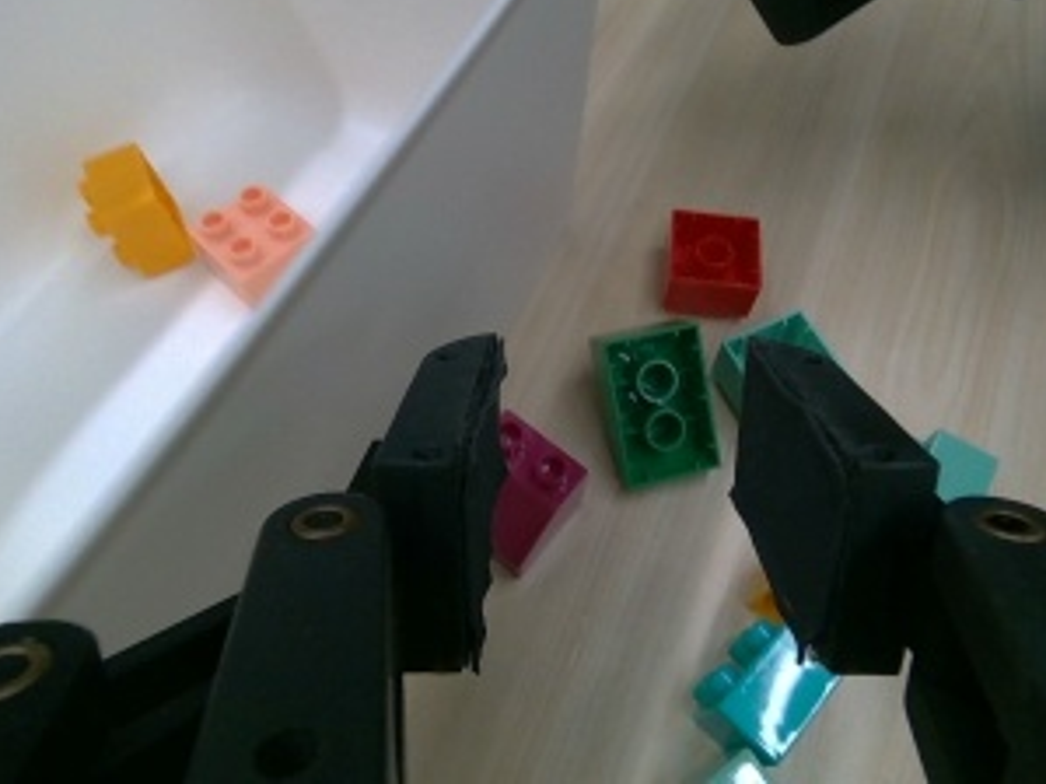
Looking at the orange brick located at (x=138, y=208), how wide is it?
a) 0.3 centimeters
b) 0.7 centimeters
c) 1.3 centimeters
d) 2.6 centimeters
d
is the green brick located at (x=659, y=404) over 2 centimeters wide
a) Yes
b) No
a
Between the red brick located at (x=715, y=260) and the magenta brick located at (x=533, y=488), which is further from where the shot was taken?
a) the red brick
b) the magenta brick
a
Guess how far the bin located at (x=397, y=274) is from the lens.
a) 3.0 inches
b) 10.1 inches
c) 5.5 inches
c
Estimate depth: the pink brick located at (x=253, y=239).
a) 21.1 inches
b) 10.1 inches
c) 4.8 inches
b
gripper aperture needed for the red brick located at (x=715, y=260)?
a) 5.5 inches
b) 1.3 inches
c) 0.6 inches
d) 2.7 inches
b
